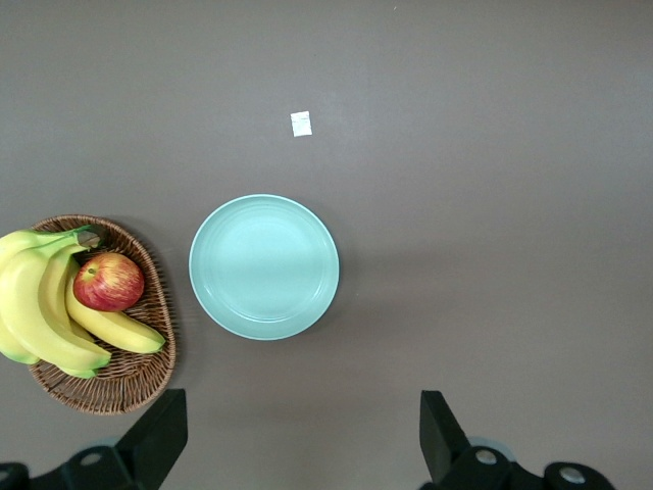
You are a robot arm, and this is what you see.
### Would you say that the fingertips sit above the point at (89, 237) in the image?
no

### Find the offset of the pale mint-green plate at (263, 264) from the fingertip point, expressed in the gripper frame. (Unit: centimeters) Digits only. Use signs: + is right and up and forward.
(-8.1, 0.7, 38.3)

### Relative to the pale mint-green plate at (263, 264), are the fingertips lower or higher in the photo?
lower

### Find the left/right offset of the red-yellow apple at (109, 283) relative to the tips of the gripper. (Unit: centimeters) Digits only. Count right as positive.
-25.5

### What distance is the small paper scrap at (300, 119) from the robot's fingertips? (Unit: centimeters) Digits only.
42.2

